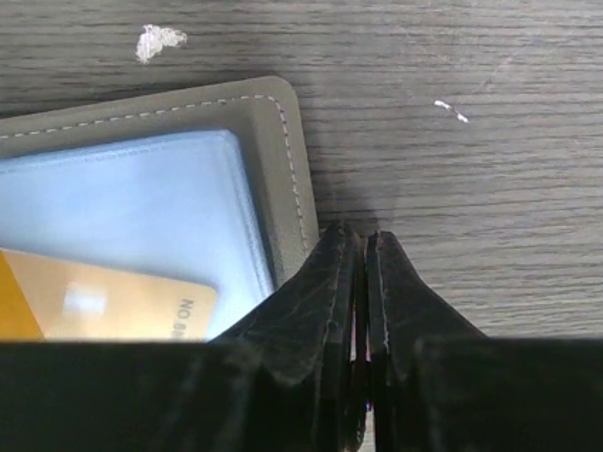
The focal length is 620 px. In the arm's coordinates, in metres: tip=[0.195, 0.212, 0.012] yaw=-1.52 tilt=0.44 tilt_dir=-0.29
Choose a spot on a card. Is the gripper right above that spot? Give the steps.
Card: pixel (24, 294)
Spot straight below the gripper: (358, 234)
Offset right in the picture ≈ -0.075 m
Offset up in the picture ≈ -0.001 m
Picture right, in the arm's axes = (cos(yaw), sin(yaw)) = (cos(-1.52), sin(-1.52)) = (0.051, -0.999)
Picture up, in the arm's axes = (-sin(yaw), cos(yaw)) = (0.999, 0.051)
Move = offset right × picture right + offset up × picture up = -0.075 × (0.051, -0.999) + (-0.001) × (0.999, 0.051) = (-0.005, 0.075) m
Goal = tip + move = (0.195, 0.212) + (-0.005, 0.075) = (0.190, 0.287) m
Length of the move = √((-0.005)² + 0.075²) = 0.075 m
Lined up (within 0.02 m)? 0.075 ≥ 0.02, so no
